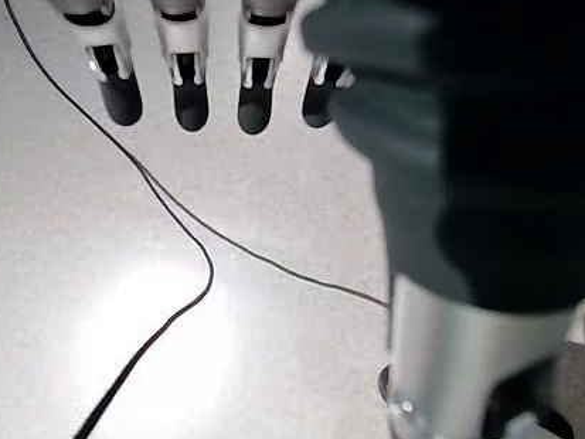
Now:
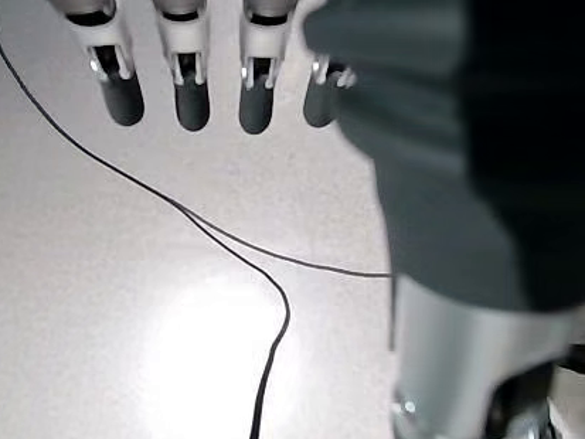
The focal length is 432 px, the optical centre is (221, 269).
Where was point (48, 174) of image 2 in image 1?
[13, 99]
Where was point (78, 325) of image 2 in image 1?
[6, 259]
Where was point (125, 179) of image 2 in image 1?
[90, 123]
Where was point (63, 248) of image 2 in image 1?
[9, 177]
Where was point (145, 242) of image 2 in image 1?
[95, 191]
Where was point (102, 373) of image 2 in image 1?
[19, 313]
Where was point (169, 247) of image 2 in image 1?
[118, 201]
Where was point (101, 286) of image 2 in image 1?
[39, 225]
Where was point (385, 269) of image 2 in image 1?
[322, 270]
